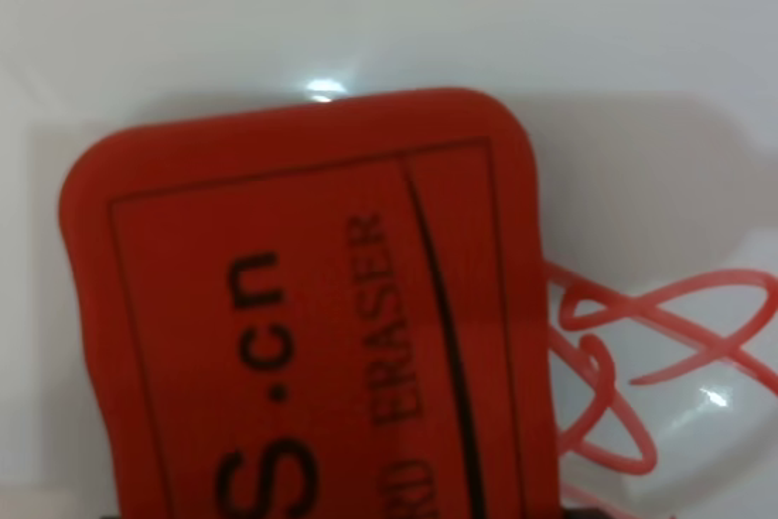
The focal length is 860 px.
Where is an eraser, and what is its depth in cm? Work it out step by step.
Location: (310, 382)
Opposite edges: (103, 415), (547, 379)
Size in the image = sqrt((547 - 103)**2 + (415 - 379)**2) = 445 px
Actual size ~ 5.5 cm
Depth = focal length * actual size / size in the image = 860 * 5.5 / 445 = 10.6 cm
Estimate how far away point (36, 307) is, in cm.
13.4
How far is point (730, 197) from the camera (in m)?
0.14
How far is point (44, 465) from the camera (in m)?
0.14
